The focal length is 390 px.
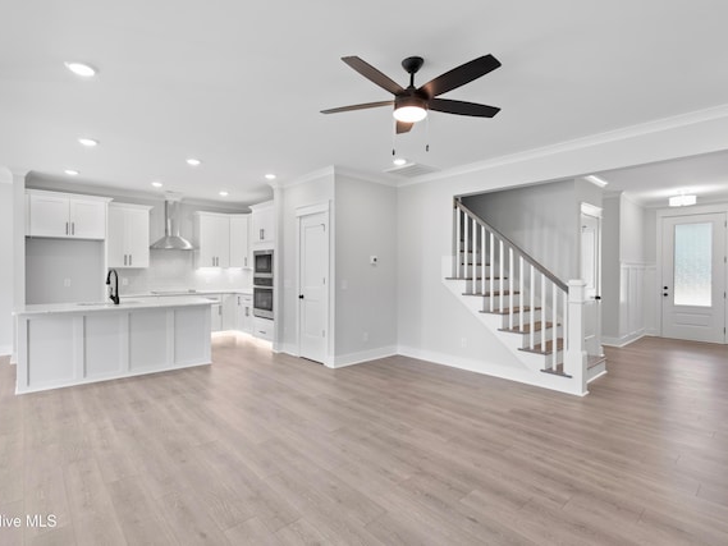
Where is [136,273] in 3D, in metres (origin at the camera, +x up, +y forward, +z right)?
(0.00, 7.14, -4.28)

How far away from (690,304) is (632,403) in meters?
5.13

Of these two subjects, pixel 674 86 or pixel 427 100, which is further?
pixel 674 86

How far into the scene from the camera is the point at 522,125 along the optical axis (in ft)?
12.5

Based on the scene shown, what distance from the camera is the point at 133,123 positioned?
12.0 ft

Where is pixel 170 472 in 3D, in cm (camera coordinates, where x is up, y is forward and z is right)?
(-132, 254, -128)

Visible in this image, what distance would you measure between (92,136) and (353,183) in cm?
316

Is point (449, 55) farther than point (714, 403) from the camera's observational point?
No

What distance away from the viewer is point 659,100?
10.7 ft

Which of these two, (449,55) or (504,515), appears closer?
(504,515)

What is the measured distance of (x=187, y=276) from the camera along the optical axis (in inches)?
308

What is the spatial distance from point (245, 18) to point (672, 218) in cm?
883

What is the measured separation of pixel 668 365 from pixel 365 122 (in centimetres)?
544

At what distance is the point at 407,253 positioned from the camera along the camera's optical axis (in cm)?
611

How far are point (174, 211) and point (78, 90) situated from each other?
4.76 meters

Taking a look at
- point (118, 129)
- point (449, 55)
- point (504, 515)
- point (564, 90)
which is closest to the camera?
point (504, 515)

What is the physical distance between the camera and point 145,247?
6888 millimetres

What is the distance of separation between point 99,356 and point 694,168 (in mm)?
7891

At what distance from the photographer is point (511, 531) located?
2049 mm

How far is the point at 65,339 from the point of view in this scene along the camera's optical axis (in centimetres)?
427

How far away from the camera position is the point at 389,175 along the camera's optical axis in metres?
5.88

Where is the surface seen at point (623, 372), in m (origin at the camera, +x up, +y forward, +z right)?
(-1.31, 5.24, 3.39)

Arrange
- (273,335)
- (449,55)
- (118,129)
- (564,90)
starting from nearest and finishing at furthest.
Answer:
(449,55), (564,90), (118,129), (273,335)
